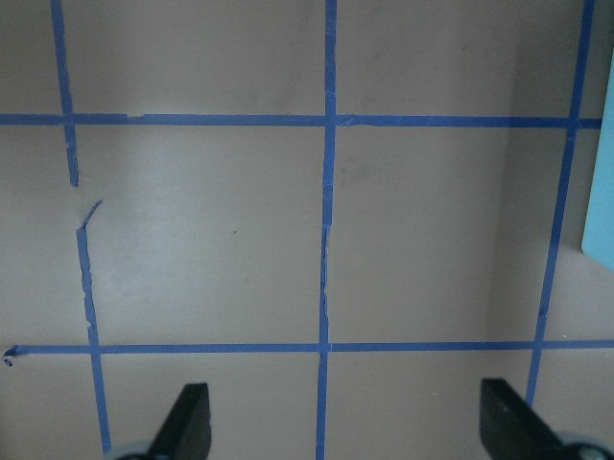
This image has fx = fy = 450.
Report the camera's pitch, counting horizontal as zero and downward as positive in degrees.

75

